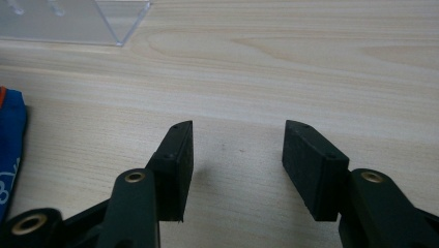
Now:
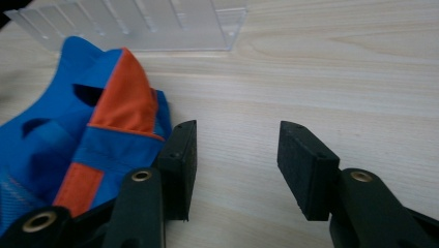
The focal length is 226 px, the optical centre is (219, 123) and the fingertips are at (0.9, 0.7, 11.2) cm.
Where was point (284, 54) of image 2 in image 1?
[180, 53]
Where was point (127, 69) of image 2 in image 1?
out of view
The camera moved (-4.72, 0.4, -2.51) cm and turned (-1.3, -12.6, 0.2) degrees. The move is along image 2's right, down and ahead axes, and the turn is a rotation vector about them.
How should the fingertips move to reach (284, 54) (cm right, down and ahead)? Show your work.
Same point in image 1: (180, 53)
Lens distortion: small
Corrected for the turn = (180, 53) rotated by (1.3, 12.6, -0.2) degrees = (230, 48)
Parallax in x = 230 − 284 = -54 px
Pixels from centre = 230 − 219 = 11 px
Depth = (focal length × move right − pixels from centre × move ahead) / parallax = (226 × (-4.72) − 11 × (-2.51)) / (-54) = (-1066.72 − (-27.61)) / (-54) = -1039.11 / (-54) = 19.2 cm
Right of the camera = (x − centre x) × depth / focal length = (284 − 219) × 19.2 / 226 = 5.5 cm
Down from the camera = (y − centre y) × depth / focal length = (54 − 123) × 19.2 / 226 = -5.9 cm
Offset = (right, down, depth) − fingertips = (5.5, -5.9, 19.2) − (0.9, 0.7, 11.2) = (4.6, -6.6, 8.0) cm
Would the fingertips close on that exact spot? no
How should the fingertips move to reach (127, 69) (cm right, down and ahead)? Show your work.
Same point in image 1: out of view, so can't triangulate
Depth ≈ 14.2 cm
Right of the camera = (x − centre x) × depth / focal length = (127 − 219) × 14.2 / 226 = -5.8 cm
Down from the camera = (y − centre y) × depth / focal length = (69 − 123) × 14.2 / 226 = -3.4 cm
Offset = (right, down, depth) − fingertips = (-5.8, -3.4, 14.2) − (0.9, 0.7, 11.2) = (-6.7, -4.1, 3.0) cm
Would the fingertips close on that exact spot? no
